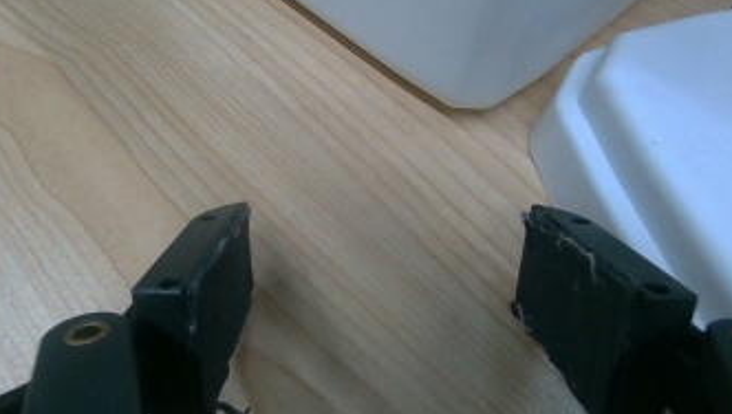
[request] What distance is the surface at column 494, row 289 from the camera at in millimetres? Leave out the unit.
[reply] 109
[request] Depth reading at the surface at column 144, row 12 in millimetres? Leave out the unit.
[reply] 154
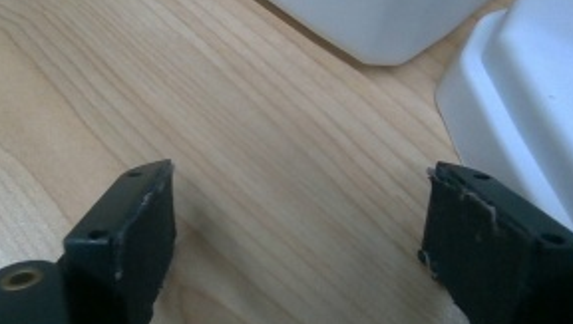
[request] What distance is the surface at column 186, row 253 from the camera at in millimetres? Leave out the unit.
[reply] 104
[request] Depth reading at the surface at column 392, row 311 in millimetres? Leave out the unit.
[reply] 100
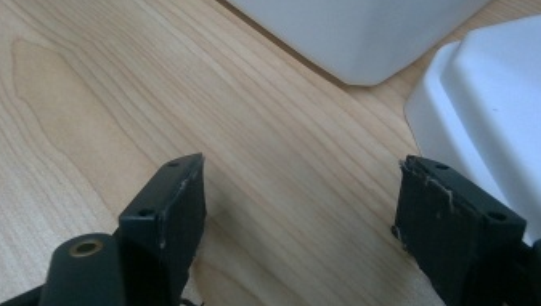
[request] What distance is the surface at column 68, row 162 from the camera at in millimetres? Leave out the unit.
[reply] 117
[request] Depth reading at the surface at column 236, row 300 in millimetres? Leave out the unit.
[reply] 94
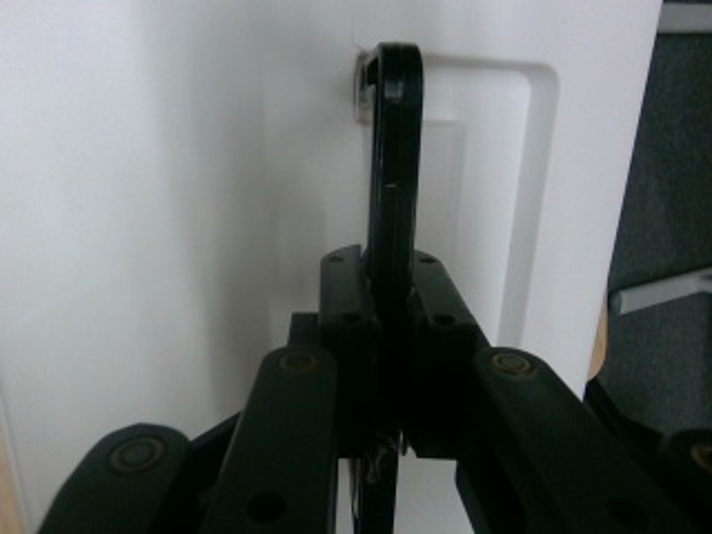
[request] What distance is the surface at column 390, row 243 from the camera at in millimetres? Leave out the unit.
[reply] 86
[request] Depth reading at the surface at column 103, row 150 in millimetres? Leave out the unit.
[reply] 159
